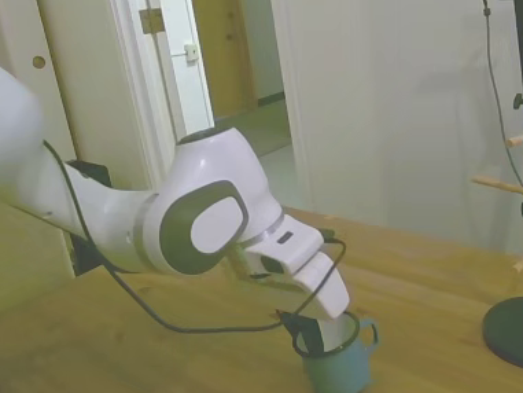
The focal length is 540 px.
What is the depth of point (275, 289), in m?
0.675
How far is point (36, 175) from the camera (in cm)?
52.9
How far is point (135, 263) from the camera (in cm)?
58.2
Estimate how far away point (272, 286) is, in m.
0.676
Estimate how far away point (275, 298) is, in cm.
68.8
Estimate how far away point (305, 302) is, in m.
0.643
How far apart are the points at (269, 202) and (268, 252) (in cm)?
6.0
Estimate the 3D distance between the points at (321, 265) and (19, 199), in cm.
32.2
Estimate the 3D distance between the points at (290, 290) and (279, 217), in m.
0.090
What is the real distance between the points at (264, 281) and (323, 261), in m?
0.106
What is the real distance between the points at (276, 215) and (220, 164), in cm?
9.9
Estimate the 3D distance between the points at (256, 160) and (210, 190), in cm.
8.3
